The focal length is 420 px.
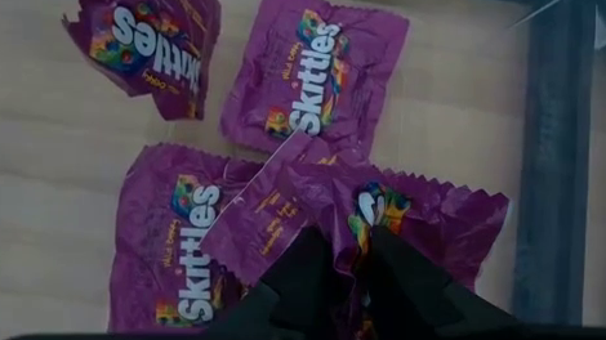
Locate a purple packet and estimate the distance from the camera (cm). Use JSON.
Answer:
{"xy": [395, 215], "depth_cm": 10.8}

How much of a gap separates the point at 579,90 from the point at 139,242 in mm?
218

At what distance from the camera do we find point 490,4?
220 mm

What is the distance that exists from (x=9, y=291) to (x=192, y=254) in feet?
0.295

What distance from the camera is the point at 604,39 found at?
8.15 inches

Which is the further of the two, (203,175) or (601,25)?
(601,25)

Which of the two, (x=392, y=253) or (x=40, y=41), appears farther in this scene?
(x=40, y=41)

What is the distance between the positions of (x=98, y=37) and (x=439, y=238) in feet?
0.384

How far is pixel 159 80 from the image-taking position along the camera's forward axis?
0.155 meters

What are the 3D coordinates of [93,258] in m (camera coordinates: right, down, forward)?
(-0.097, 0.041, 0.191)

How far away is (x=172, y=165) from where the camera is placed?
0.606ft

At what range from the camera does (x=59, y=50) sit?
20.4 cm

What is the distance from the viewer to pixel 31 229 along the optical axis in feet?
0.627

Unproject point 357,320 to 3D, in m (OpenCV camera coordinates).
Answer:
(0.012, 0.033, 0.093)

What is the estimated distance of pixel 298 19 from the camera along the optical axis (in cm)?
20.3

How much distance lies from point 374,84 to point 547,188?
97 millimetres

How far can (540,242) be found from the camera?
0.196 meters

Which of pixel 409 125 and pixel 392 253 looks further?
pixel 409 125
